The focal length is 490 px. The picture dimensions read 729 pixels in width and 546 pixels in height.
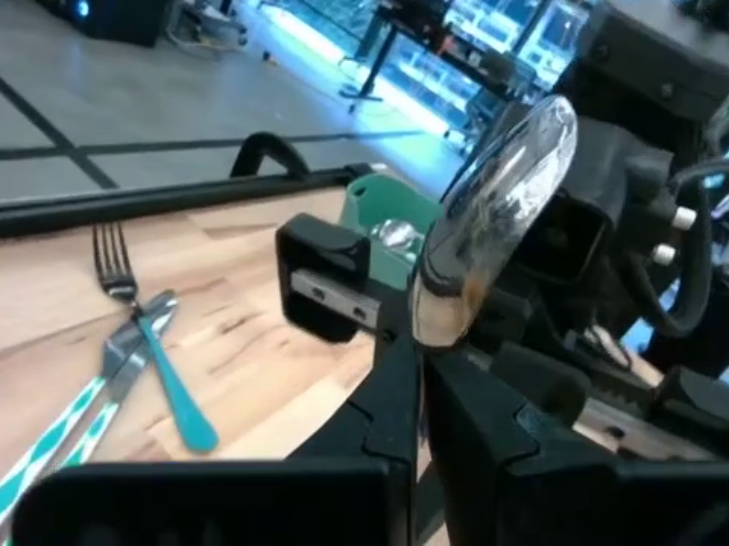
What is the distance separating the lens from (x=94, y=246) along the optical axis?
0.400 meters

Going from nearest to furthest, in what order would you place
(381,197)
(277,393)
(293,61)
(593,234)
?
1. (593,234)
2. (277,393)
3. (381,197)
4. (293,61)

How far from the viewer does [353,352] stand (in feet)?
1.478

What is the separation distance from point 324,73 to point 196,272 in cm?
448.5

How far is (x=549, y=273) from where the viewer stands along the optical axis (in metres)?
0.174

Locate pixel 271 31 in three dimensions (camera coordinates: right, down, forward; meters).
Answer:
(-0.873, -2.269, 4.630)

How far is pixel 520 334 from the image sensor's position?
0.560 ft

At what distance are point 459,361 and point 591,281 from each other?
99 mm

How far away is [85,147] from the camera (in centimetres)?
202.4

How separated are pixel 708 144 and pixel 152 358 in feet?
1.115

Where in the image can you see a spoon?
(501, 197)

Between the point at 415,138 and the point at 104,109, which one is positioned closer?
the point at 104,109

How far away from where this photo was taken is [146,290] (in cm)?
39.1

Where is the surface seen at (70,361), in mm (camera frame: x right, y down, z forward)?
(-186, 56, 313)

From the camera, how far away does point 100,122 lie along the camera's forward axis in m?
2.235

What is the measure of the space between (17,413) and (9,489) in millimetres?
49

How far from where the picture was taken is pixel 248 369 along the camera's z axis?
14.80 inches

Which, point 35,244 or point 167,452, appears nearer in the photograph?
point 167,452
